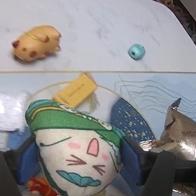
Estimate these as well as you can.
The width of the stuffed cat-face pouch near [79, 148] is 5 cm.
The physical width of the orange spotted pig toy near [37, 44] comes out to 5 cm.
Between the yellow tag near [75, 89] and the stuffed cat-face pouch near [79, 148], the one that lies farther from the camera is the yellow tag.
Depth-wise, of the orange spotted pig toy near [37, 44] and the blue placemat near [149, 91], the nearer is the orange spotted pig toy.
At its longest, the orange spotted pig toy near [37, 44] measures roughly 8 cm.
